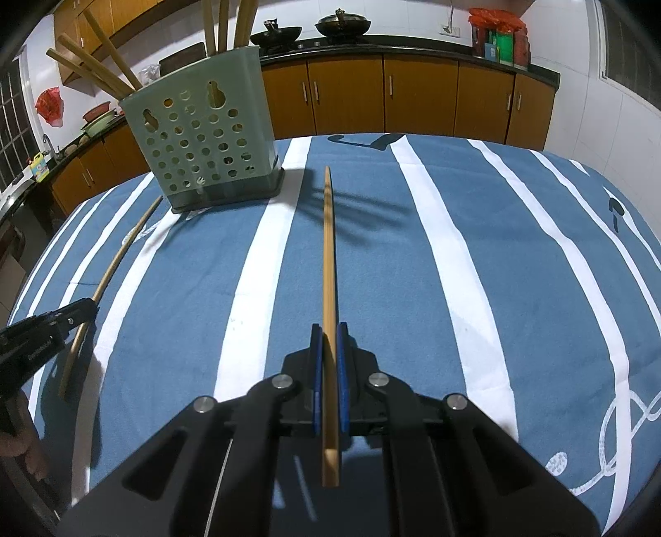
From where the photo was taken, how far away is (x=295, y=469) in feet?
0.292

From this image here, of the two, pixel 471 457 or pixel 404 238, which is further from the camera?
pixel 404 238

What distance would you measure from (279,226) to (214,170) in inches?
3.52

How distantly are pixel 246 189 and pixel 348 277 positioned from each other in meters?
0.139

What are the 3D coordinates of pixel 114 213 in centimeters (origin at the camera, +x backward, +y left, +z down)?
(-27.6, 32.6, -8.5)

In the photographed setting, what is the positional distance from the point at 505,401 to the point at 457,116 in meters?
1.512

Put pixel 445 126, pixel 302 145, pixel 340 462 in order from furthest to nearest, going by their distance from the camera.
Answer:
pixel 445 126, pixel 302 145, pixel 340 462

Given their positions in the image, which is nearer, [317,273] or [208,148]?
[317,273]

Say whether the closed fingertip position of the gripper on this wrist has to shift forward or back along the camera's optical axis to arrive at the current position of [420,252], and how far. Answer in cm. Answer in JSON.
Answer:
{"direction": "forward", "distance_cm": 3.9}

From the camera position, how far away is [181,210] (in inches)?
9.35

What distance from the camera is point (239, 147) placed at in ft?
0.629

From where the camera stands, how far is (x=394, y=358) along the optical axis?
4.79 inches

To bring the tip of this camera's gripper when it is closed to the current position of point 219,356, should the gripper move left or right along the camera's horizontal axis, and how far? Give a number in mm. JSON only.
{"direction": "left", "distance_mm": 64}

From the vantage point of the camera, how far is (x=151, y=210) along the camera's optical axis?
252 millimetres

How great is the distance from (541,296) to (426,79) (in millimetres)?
1354

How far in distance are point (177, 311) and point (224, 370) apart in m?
0.062

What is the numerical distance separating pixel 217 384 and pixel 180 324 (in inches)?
2.15

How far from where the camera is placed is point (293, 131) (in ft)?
4.096

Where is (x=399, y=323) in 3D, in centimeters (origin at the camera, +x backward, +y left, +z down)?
(-13.5, -3.9, 3.0)

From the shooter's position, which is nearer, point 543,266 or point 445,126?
point 543,266

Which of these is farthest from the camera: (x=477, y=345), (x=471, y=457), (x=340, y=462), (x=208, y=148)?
(x=208, y=148)

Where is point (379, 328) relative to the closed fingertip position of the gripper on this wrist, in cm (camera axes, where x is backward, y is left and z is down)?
(-0.5, -2.7, -0.4)

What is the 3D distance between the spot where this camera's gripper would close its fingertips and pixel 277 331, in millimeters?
32

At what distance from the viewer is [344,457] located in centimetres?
9.1

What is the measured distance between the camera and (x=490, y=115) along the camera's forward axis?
1055mm

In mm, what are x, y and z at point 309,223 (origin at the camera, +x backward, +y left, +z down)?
(-199, 15, -36)

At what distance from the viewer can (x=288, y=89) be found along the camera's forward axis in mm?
1056
